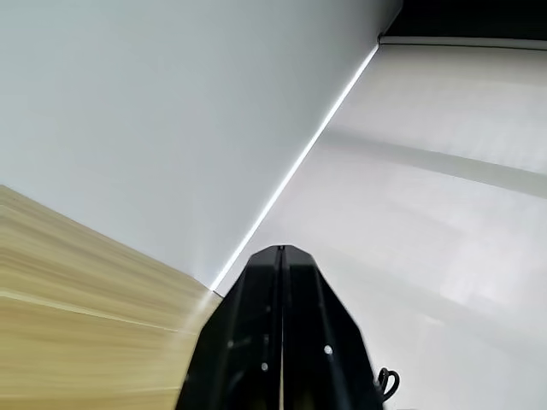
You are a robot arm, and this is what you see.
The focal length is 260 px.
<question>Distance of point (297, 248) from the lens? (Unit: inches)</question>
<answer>It's 3.4 inches away.</answer>
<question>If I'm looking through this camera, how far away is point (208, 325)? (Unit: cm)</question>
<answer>I'd say 6.3 centimetres.</answer>
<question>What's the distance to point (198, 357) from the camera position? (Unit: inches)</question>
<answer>I'd estimate 2.2 inches.</answer>
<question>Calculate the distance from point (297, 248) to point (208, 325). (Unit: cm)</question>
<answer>That's roughly 3.7 centimetres.</answer>
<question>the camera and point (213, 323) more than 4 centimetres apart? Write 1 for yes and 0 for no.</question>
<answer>1</answer>
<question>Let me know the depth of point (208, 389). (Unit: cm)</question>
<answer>Approximately 4.8 centimetres.</answer>
